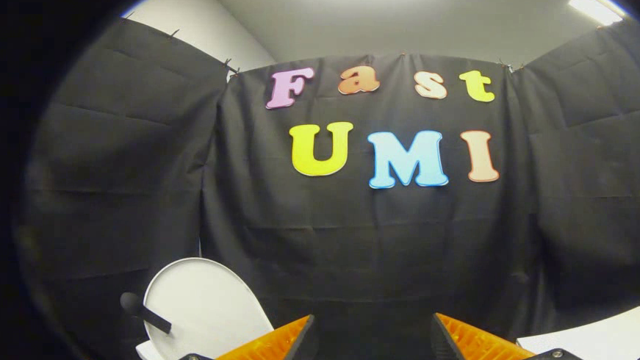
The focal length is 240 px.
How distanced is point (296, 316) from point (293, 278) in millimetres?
220

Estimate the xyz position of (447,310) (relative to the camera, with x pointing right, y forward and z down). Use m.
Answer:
(0.561, 0.829, 0.679)

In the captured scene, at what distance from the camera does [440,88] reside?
1168 millimetres

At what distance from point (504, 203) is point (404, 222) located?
19.87 inches

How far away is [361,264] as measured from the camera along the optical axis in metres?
0.983

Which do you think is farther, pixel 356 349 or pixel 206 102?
pixel 206 102

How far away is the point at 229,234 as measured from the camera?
1162 millimetres

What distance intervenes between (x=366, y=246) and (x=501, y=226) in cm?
65.2

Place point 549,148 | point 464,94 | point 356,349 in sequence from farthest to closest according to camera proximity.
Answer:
point 464,94 → point 356,349 → point 549,148

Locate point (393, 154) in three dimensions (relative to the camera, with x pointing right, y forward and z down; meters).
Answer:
(0.339, 1.097, -0.144)

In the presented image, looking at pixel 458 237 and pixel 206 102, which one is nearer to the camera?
pixel 458 237

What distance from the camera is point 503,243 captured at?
2.727 feet

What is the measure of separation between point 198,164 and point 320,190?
2.370 ft

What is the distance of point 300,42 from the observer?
2.820m

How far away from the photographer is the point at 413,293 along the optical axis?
88.6 cm

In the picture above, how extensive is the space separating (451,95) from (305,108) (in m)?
0.825

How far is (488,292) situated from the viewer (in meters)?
0.804

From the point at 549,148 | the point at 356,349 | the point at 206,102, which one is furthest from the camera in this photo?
the point at 206,102

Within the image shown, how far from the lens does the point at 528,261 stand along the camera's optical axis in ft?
2.381

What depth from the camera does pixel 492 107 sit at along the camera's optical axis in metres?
1.051

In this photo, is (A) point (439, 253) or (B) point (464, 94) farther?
(B) point (464, 94)

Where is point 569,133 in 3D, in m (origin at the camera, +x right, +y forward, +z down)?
(1.014, 0.592, -0.309)

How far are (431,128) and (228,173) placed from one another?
1071 mm
